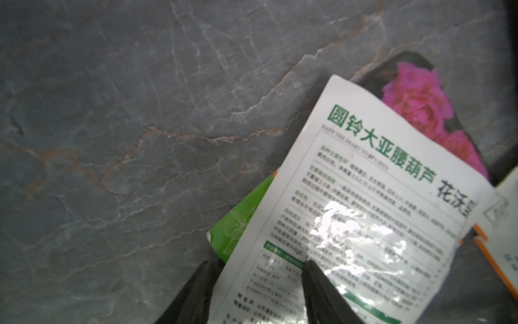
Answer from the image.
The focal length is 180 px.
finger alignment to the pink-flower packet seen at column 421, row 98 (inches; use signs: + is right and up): (+3.4, +2.9)
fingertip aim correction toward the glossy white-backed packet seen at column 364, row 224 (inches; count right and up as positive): (+2.0, +1.0)
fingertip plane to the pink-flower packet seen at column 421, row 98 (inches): 1.5
